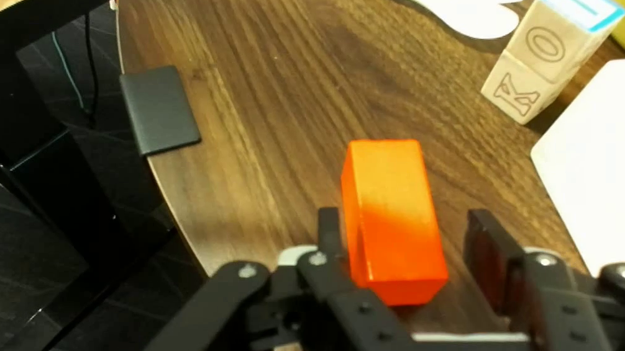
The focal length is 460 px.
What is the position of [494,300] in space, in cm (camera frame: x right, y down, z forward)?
(5.7, 3.9, 13.9)

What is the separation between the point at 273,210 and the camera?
196 millimetres

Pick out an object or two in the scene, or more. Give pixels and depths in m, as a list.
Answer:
- white block (553, 49): 0.204 m
- orange block (389, 195): 0.170 m

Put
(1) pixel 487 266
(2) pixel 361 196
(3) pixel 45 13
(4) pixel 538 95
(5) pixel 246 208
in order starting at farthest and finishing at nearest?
(3) pixel 45 13
(4) pixel 538 95
(5) pixel 246 208
(2) pixel 361 196
(1) pixel 487 266

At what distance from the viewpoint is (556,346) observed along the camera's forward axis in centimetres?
8.3

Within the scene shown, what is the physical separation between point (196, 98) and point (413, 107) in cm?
11.0

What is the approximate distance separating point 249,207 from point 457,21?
0.168 metres

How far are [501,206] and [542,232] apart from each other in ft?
0.069

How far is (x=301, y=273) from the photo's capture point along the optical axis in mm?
120

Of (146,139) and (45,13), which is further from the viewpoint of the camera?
(45,13)

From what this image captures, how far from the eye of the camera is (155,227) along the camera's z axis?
118.2 centimetres

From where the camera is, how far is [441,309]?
0.587 feet

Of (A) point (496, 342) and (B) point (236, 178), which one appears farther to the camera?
(B) point (236, 178)

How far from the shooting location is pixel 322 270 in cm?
12.0

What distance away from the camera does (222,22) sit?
0.842ft

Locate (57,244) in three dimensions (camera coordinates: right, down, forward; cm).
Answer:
(-68.3, 18.6, 122.8)

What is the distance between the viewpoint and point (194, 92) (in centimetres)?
22.7

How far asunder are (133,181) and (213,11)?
1183 millimetres
